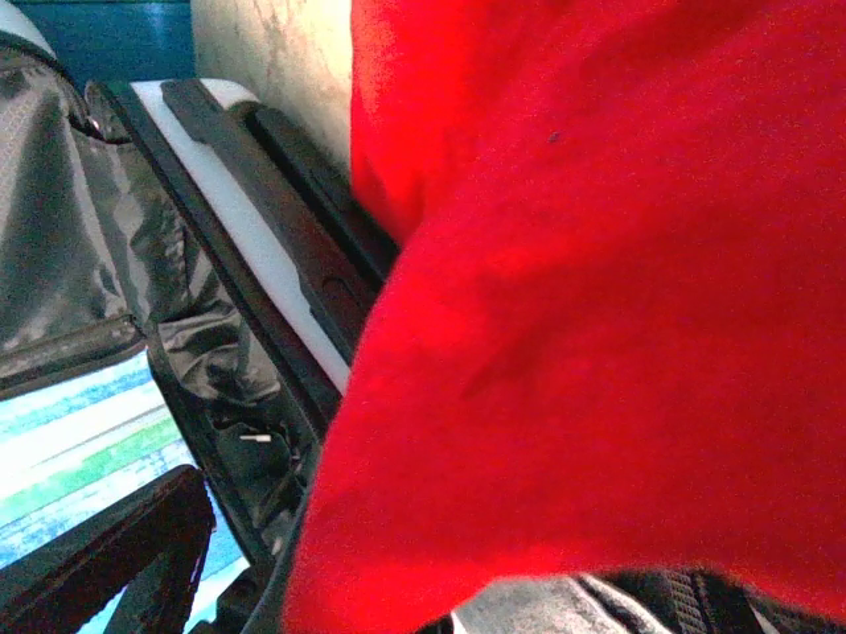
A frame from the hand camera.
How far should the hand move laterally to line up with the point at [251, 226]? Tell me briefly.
9.4cm to the left, more or less.
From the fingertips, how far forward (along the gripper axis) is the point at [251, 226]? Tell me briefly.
The point at [251, 226] is 19.0cm ahead.
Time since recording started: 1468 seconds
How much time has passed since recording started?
1468 seconds
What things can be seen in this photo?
red cloth, dark shiny fabric, black and white bars, striped panel
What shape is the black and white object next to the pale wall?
long and straight, like a bar
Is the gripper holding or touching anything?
It's not clear, because a red cloth fills much of the view and no grip on anything can be plainly seen.
